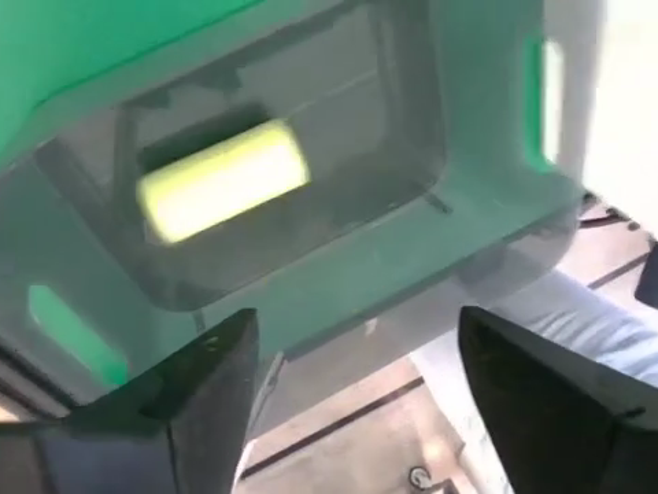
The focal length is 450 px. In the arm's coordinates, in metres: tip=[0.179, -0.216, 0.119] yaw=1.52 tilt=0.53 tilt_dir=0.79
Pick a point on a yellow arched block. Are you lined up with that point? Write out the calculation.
Yellow arched block: pixel (196, 192)
Going straight down, the gripper lands at: (249, 165)
Gap right in the image ≈ -0.022 m
Gap up in the image ≈ -0.007 m
Image right, in the arm's axes = (cos(yaw), sin(yaw)) = (cos(1.52), sin(1.52)) = (0.051, 0.999)
Image up, in the arm's axes = (-sin(yaw), cos(yaw)) = (-0.999, 0.051)
Move = gap right * image right + gap up * image up = -0.022 * (0.051, 0.999) + (-0.007) * (-0.999, 0.051) = (0.006, -0.022) m
Target = tip + move = (0.179, -0.216) + (0.006, -0.022) = (0.185, -0.238) m
Length of the move = sqrt(0.006^2 + (-0.022)^2) = 0.023 m
Lined up (within 0.02 m)? 0.023 >= 0.02, so no
